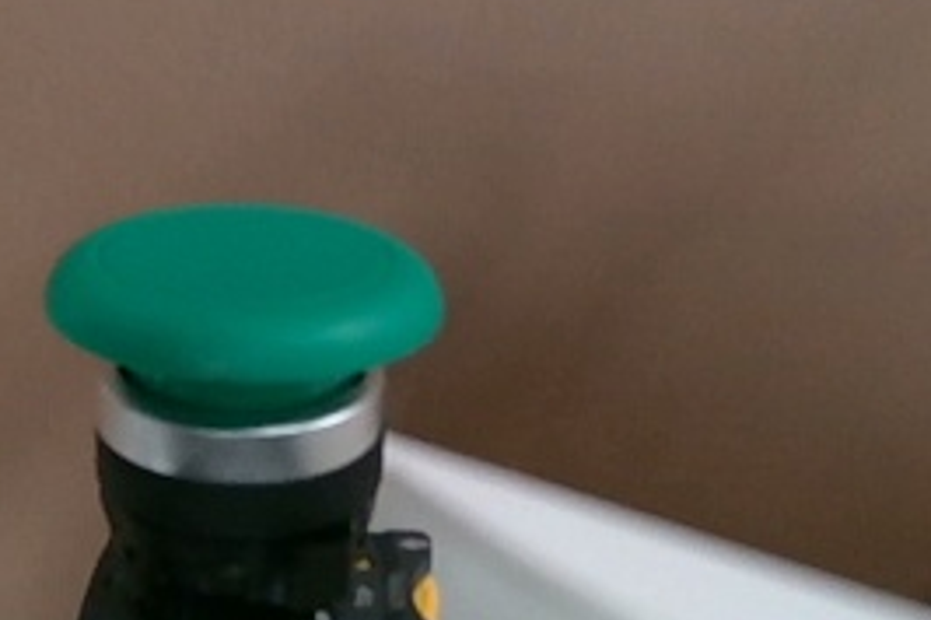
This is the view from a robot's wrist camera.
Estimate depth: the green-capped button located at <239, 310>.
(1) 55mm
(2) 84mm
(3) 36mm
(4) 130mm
(4)
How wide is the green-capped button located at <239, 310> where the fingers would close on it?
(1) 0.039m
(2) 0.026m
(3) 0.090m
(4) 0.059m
(1)
